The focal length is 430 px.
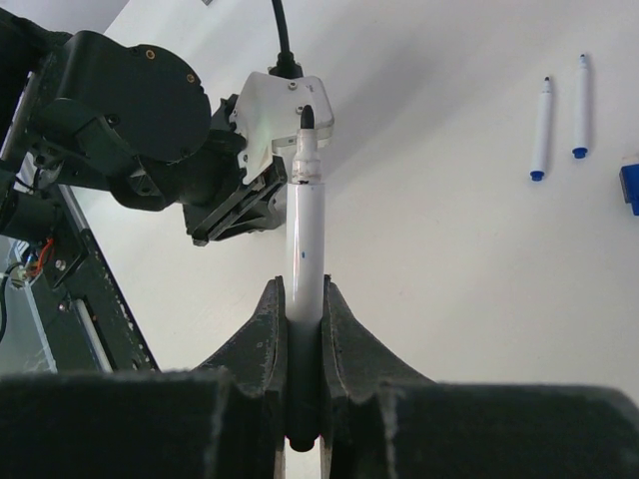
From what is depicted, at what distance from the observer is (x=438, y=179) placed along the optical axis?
0.358 metres

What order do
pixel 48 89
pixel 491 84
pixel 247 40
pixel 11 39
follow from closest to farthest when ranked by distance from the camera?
pixel 48 89
pixel 11 39
pixel 491 84
pixel 247 40

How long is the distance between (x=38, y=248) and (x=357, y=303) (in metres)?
0.471

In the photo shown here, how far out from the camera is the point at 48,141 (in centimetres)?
21.4

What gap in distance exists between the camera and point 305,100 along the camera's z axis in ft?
0.862

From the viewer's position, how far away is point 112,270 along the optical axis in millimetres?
513

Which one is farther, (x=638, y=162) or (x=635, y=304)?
(x=638, y=162)

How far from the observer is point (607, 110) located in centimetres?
31.5

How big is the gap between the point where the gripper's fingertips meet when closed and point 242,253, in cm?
29.0

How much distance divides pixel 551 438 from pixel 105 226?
1.939ft

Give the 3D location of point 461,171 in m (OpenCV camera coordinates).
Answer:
(0.115, -0.056, 0.351)

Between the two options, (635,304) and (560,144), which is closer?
(635,304)

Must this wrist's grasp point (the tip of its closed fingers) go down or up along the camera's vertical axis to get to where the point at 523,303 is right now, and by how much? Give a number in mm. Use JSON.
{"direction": "down", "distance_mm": 28}

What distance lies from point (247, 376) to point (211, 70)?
536 mm

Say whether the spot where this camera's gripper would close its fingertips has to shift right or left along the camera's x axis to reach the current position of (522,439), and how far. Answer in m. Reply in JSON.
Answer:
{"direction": "right", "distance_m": 0.020}

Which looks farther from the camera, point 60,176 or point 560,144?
point 560,144

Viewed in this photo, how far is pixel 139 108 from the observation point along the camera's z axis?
197 mm

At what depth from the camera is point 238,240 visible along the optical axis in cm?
43.7

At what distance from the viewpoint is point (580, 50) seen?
1.103ft

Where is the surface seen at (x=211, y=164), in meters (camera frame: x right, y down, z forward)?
(-0.075, -0.052, 0.295)

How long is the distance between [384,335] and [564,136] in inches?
7.99

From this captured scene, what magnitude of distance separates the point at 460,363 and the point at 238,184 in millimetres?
203

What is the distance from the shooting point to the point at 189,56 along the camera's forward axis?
0.566 meters

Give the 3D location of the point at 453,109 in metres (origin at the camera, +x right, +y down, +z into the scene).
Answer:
(0.115, -0.112, 0.371)

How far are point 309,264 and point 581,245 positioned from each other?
0.268 metres

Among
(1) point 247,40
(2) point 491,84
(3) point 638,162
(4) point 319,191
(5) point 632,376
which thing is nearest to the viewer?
(4) point 319,191

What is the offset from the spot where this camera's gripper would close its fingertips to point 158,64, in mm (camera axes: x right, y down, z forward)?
(-72, -100, 52)
